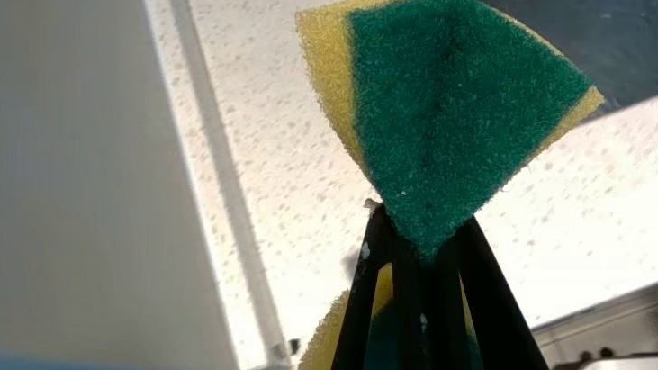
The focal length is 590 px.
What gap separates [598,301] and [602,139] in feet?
0.30

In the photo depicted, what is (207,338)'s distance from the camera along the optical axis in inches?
10.09

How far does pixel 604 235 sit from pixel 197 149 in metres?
0.23

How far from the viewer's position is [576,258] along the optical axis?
1.001 ft

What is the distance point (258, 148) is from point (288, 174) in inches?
1.03

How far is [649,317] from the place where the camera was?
1069 mm

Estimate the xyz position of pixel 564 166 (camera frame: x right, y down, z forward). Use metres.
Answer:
(0.133, -0.010, 0.323)

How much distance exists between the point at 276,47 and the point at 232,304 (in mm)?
179

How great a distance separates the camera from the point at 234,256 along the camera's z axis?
30.1cm

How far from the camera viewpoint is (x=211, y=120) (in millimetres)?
358

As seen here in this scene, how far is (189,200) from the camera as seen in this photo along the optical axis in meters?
0.31

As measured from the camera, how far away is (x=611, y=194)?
1.024ft

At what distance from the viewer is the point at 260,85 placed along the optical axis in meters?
0.38

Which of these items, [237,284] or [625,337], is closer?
[237,284]

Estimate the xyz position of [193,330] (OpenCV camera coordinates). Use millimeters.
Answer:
(-57, 62, 248)

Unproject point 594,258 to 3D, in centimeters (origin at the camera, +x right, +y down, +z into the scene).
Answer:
(14.3, 3.9, 30.3)

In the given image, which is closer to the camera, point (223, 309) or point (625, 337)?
point (223, 309)

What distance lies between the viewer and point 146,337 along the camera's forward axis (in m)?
0.21

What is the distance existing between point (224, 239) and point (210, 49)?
152mm

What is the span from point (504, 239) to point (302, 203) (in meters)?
0.12
